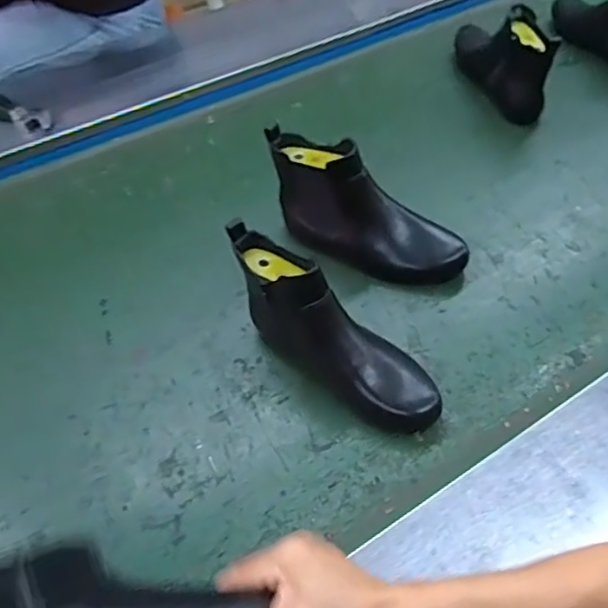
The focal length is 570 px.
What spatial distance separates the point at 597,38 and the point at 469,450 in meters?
0.83

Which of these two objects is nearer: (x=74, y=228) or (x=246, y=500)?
(x=246, y=500)

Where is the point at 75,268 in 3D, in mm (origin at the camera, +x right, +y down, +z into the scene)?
(-290, -40, 807)

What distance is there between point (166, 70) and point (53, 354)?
74.3 centimetres

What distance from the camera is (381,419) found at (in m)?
0.59

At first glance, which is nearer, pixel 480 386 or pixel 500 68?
pixel 480 386

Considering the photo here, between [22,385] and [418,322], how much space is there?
461mm

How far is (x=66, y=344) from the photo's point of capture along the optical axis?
0.73m

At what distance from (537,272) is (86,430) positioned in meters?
0.56

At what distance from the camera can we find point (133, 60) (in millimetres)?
1206

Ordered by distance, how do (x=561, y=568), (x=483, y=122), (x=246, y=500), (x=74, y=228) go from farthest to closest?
(x=483, y=122) → (x=74, y=228) → (x=246, y=500) → (x=561, y=568)

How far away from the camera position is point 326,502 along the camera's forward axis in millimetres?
552

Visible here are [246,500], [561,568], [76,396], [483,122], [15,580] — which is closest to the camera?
[561,568]

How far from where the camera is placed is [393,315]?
2.299 feet

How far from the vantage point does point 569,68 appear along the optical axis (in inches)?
39.50

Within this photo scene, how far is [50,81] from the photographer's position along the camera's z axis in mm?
1134

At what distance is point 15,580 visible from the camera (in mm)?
381

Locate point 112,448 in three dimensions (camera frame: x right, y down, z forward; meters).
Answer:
(-0.198, 0.157, 0.626)

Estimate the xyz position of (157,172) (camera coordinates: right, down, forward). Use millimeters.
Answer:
(-205, -186, 900)

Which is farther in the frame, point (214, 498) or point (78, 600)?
point (214, 498)

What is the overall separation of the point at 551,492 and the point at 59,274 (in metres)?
0.66

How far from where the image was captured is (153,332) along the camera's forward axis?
715mm

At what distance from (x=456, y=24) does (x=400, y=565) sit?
3.224 feet
